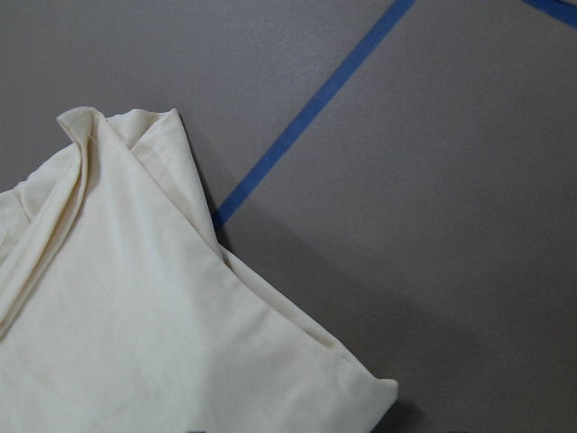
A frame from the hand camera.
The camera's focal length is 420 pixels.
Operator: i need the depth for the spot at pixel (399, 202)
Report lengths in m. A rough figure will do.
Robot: 0.22
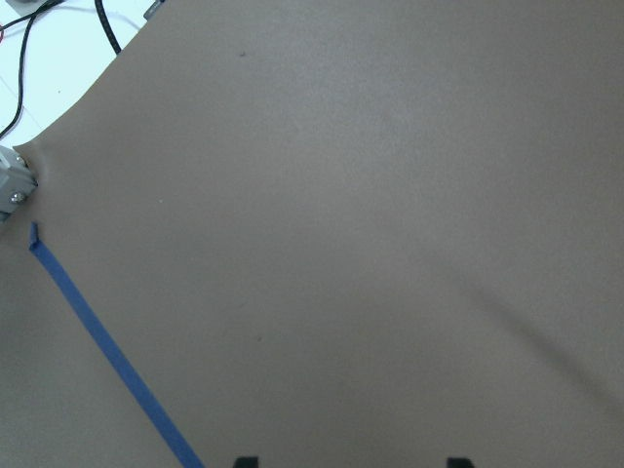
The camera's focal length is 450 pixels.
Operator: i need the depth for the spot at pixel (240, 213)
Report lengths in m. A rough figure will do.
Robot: 0.27
